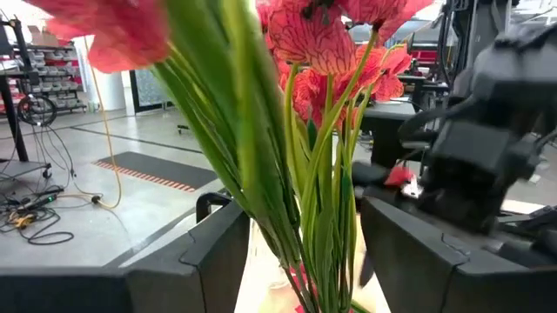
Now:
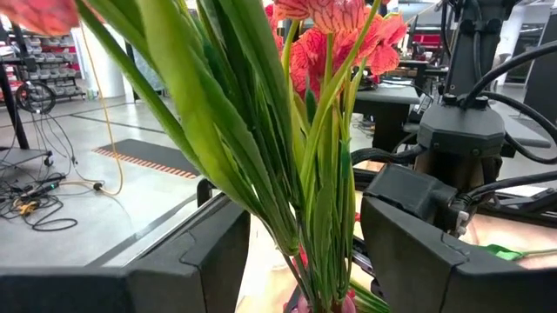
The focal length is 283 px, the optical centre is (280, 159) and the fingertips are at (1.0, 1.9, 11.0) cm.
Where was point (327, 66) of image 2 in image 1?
[328, 99]
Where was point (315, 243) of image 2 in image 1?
[317, 263]
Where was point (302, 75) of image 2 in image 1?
[306, 105]
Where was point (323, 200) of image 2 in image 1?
[324, 222]
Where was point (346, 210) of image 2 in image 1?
[348, 231]
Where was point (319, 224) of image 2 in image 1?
[321, 246]
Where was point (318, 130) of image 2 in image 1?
[318, 156]
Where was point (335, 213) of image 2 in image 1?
[336, 234]
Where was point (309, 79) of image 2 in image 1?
[311, 109]
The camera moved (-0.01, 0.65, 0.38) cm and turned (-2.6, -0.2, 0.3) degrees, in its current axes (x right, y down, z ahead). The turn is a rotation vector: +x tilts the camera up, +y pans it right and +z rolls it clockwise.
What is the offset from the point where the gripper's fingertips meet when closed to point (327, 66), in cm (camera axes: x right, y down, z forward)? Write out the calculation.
In image 1: (328, 99)
Lens distortion: small
Without the rotation = (328, 99) rotated by (2.6, 0.2, -0.3) degrees = (329, 85)
Disparity in y = 85 − 66 = 19 px
Pixels from centre = 85 − 159 = -74 px
Depth = (focal length × move down − pixels from centre × move ahead) / disparity = (283 × 0.65 − (-74) × 0.38) / 19 = (183.95 − (-28.12)) / 19 = 212.07 / 19 = 11.2 cm
Right of the camera = (x − centre x) × depth / focal length = (327 − 280) × 11.2 / 283 = 1.9 cm
Down from the camera = (y − centre y) × depth / focal length = (66 − 159) × 11.2 / 283 = -3.7 cm
From the fingertips = (right, down, depth) − fingertips = (1.9, -3.7, 11.2) − (1.0, 1.9, 11.0) = (0.9, -5.6, 0.2) cm
Is that point where the fingertips would close? no
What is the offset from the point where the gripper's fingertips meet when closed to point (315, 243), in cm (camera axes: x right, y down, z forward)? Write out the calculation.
In image 1: (317, 263)
Lens distortion: small, but there's too little parallax to triangulate reliably
Depth ≈ 12.2 cm
Right of the camera = (x − centre x) × depth / focal length = (315 − 280) × 12.2 / 283 = 1.5 cm
Down from the camera = (y − centre y) × depth / focal length = (243 − 159) × 12.2 / 283 = 3.6 cm
From the fingertips = (right, down, depth) − fingertips = (1.5, 3.6, 12.2) − (1.0, 1.9, 11.0) = (0.5, 1.7, 1.2) cm
Is that point where the fingertips would close? no
